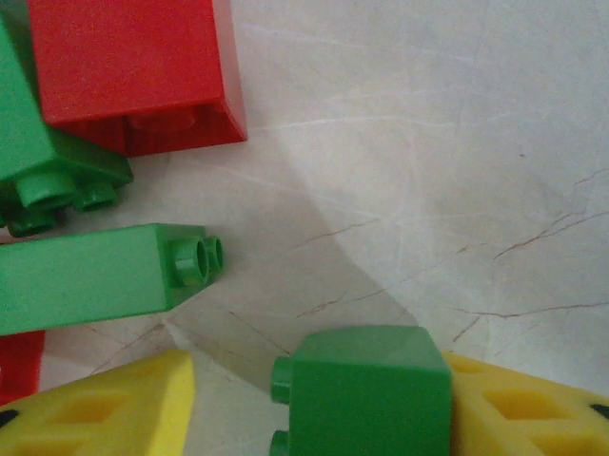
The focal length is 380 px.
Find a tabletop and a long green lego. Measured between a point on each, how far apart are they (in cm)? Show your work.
Tabletop: pixel (428, 143), depth: about 9.5 cm
Long green lego: pixel (95, 280), depth: about 6.4 cm
Difference across the image: about 7.5 cm
Depth difference = 9.5 - 6.4 = 3.1 cm
Total distance = sqrt(difference across the image^2 + depth difference^2) = sqrt(7.5^2 + 3.1^2) = 8.1 cm
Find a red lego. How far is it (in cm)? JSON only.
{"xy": [132, 71], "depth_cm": 6.4}
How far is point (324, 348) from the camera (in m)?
0.076
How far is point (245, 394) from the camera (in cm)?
9.5
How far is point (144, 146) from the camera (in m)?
0.090
